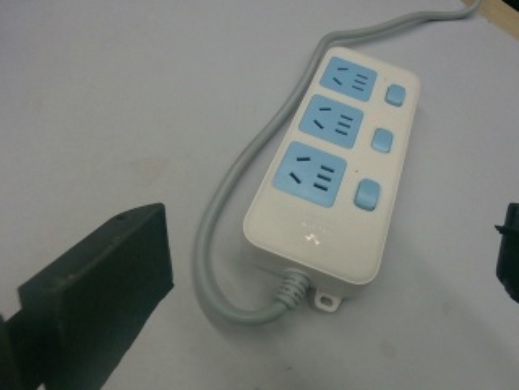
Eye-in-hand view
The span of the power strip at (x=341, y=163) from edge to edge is 6.9 centimetres.
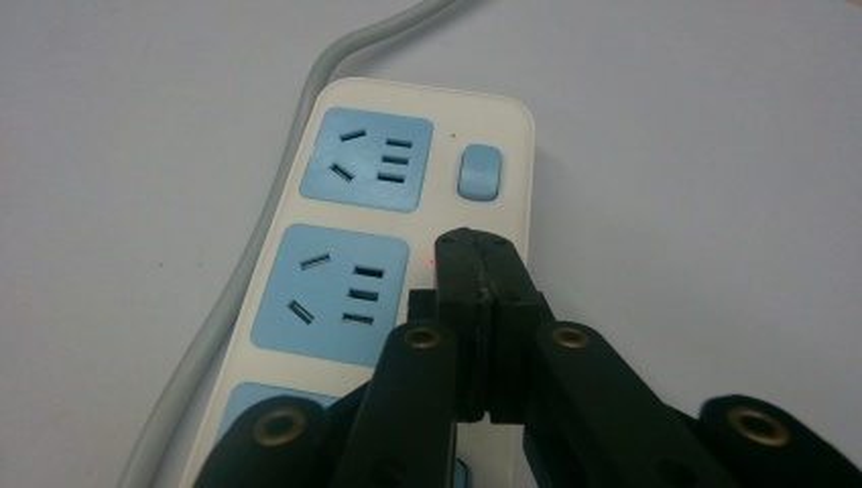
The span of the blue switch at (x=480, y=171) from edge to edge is 1.1 centimetres.
